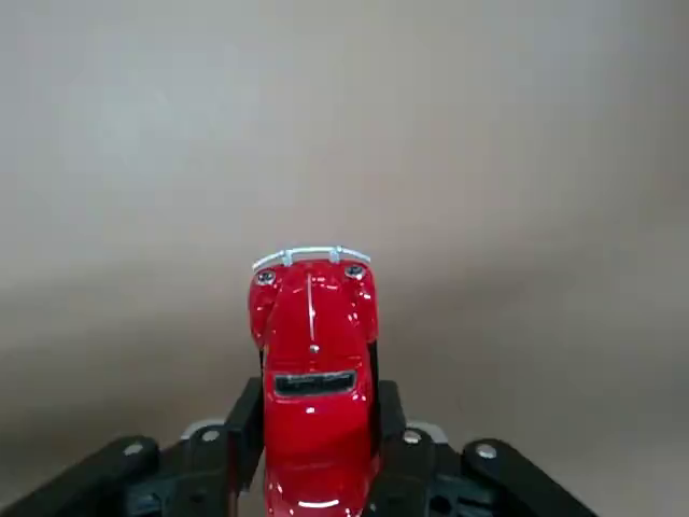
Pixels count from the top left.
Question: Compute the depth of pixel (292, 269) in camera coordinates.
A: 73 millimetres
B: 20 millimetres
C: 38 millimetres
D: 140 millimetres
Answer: D

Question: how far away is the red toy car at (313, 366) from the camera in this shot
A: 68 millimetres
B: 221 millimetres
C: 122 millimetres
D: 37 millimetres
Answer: C

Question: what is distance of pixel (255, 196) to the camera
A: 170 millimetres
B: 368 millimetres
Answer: B

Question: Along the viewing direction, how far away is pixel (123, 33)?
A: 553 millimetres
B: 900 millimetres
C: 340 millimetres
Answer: C

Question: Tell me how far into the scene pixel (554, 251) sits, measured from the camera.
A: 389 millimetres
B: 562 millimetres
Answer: A

